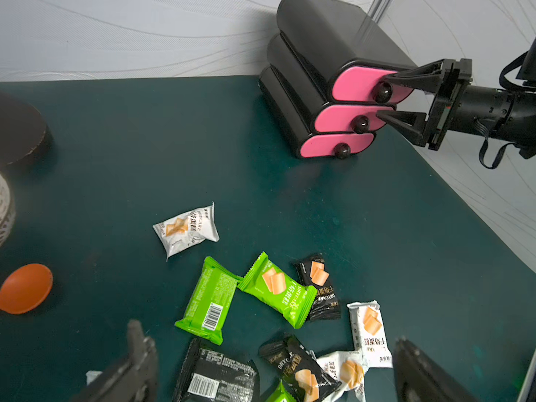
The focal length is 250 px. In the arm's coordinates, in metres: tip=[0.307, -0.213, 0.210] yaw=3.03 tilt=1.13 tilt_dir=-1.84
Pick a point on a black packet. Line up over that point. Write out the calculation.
Black packet: pixel (217, 381)
Where the gripper would land: (214, 385)
Gap right in the picture ≈ 0.003 m
Gap up in the picture ≈ 0.003 m
Picture right, in the arm's axes = (cos(yaw), sin(yaw)) = (cos(3.03), sin(3.03)) = (-0.994, 0.111)
Picture up, in the arm's axes = (-sin(yaw), cos(yaw)) = (-0.111, -0.994)
Move = gap right * picture right + gap up * picture up = 0.003 * (-0.994, 0.111) + 0.003 * (-0.111, -0.994) = (-0.003, -0.003) m
Target = tip + move = (0.307, -0.213) + (-0.003, -0.003) = (0.304, -0.216) m
Length of the move = sqrt((-0.003)^2 + (-0.003)^2) = 0.004 m
Lined up already (within 0.02 m)? 0.004 < 0.02, so yes
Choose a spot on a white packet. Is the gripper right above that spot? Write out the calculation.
White packet: pixel (185, 230)
Where the gripper would land: (214, 385)
Gap right in the picture ≈ -0.057 m
Gap up in the picture ≈ 0.148 m
Picture right, in the arm's axes = (cos(yaw), sin(yaw)) = (cos(3.03), sin(3.03)) = (-0.994, 0.111)
Picture up, in the arm's axes = (-sin(yaw), cos(yaw)) = (-0.111, -0.994)
Move = gap right * picture right + gap up * picture up = -0.057 * (-0.994, 0.111) + 0.148 * (-0.111, -0.994) = (0.040, -0.153) m
Target = tip + move = (0.307, -0.213) + (0.040, -0.153) = (0.347, -0.366) m
Length of the move = sqrt(0.040^2 + (-0.153)^2) = 0.158 m
Lined up (within 0.02 m)? 0.158 >= 0.02, so no
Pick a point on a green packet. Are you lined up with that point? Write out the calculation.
Green packet: pixel (207, 306)
Where the gripper would land: (214, 385)
Gap right in the picture ≈ -0.017 m
Gap up in the picture ≈ 0.069 m
Picture right, in the arm's axes = (cos(yaw), sin(yaw)) = (cos(3.03), sin(3.03)) = (-0.994, 0.111)
Picture up, in the arm's axes = (-sin(yaw), cos(yaw)) = (-0.111, -0.994)
Move = gap right * picture right + gap up * picture up = -0.017 * (-0.994, 0.111) + 0.069 * (-0.111, -0.994) = (0.009, -0.070) m
Target = tip + move = (0.307, -0.213) + (0.009, -0.070) = (0.316, -0.283) m
Length of the move = sqrt(0.009^2 + (-0.070)^2) = 0.071 m
Lined up (within 0.02 m)? 0.071 >= 0.02, so no
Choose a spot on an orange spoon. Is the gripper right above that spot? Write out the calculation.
Orange spoon: pixel (24, 291)
Where the gripper would land: (214, 385)
Gap right in the picture ≈ -0.181 m
Gap up in the picture ≈ 0.064 m
Picture right, in the arm's axes = (cos(yaw), sin(yaw)) = (cos(3.03), sin(3.03)) = (-0.994, 0.111)
Picture up, in the arm's axes = (-sin(yaw), cos(yaw)) = (-0.111, -0.994)
Move = gap right * picture right + gap up * picture up = -0.181 * (-0.994, 0.111) + 0.064 * (-0.111, -0.994) = (0.173, -0.084) m
Target = tip + move = (0.307, -0.213) + (0.173, -0.084) = (0.480, -0.297) m
Length of the move = sqrt(0.173^2 + (-0.084)^2) = 0.192 m
Lined up (within 0.02 m)? 0.192 >= 0.02, so no
